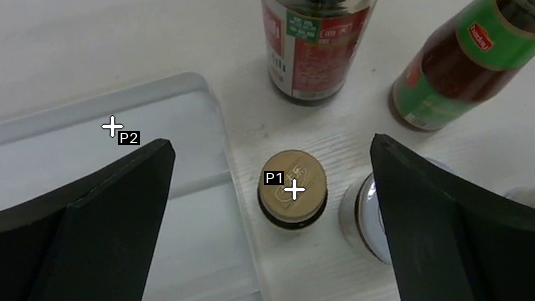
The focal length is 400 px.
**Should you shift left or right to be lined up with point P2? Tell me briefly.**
From what I can see, left.

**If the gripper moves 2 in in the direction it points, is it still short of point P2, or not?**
yes

